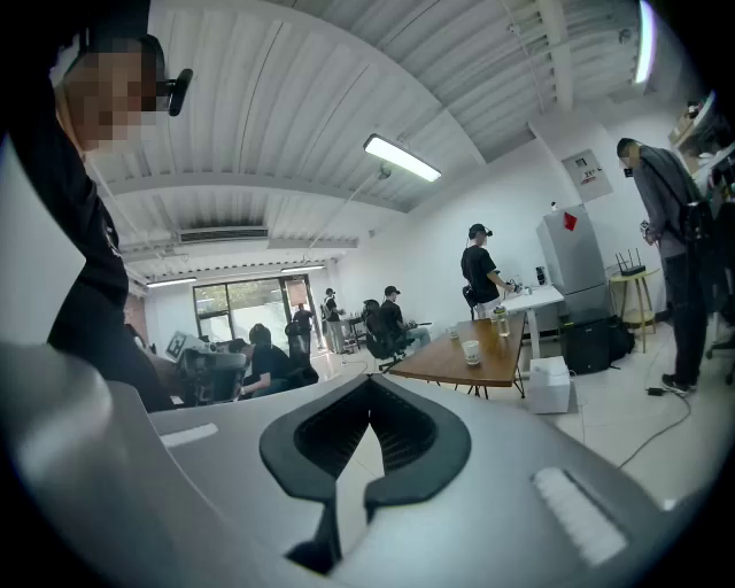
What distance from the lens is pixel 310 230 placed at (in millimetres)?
3418

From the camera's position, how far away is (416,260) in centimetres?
331.4

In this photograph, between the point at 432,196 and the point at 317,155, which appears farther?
the point at 432,196

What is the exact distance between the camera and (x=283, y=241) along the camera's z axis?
3440mm

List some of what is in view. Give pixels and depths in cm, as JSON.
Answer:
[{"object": "cup", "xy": [472, 350], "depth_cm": 68.4}, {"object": "table", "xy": [443, 366], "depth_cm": 77.7}]

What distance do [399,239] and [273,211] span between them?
242.9 cm

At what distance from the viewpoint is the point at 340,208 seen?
2749mm

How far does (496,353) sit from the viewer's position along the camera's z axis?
27.93 inches

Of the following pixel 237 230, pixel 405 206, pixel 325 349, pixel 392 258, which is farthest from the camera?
pixel 325 349

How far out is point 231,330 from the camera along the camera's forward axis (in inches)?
151.95

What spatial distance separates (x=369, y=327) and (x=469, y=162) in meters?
3.032

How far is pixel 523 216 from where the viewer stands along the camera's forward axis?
71.68 inches

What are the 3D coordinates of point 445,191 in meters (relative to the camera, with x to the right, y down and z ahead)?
(1.246, -1.687, 2.640)

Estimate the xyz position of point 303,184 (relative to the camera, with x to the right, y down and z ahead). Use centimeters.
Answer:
(-89.8, -136.9, 198.4)

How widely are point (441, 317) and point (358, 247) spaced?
9.255 feet

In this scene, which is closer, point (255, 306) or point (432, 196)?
point (432, 196)

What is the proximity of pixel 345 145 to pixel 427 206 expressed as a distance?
6.161 feet

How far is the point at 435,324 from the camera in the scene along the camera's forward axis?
2.929 m
